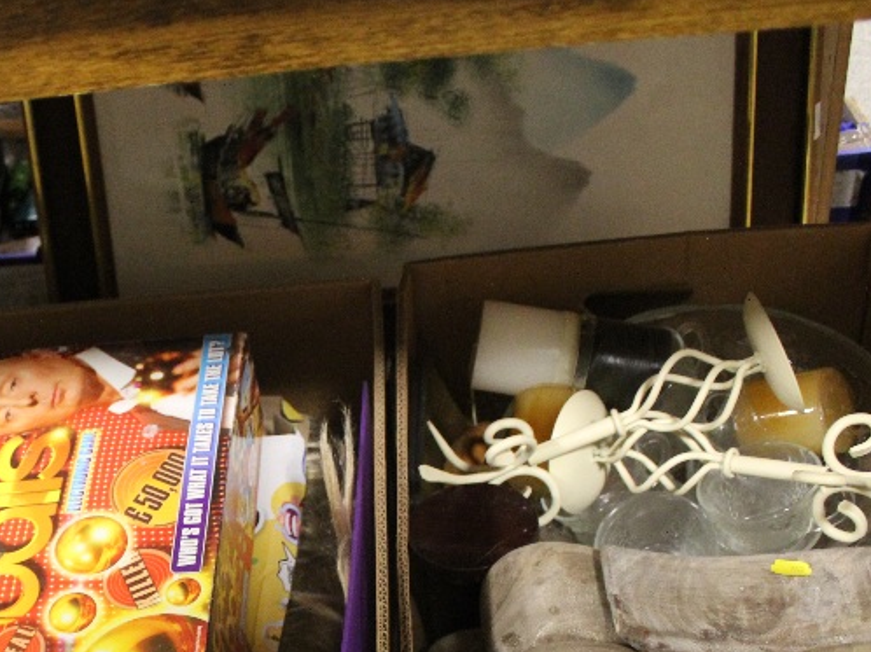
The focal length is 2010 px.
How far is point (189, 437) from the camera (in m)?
1.307
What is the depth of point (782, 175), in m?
1.490
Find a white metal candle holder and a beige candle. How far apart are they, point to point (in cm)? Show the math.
White metal candle holder: at (691, 432), depth ≈ 130.3 cm
Beige candle: at (793, 420), depth ≈ 131.4 cm
Difference across the image ≈ 7.0 cm
Depth difference = 131.4 − 130.3 = 1.1 cm
Distance = √(difference across the image² + depth difference²) = √(7.0² + 1.1²) = 7.1 cm
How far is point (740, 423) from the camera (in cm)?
133.5
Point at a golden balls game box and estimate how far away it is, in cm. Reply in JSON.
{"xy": [44, 558], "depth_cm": 125.3}
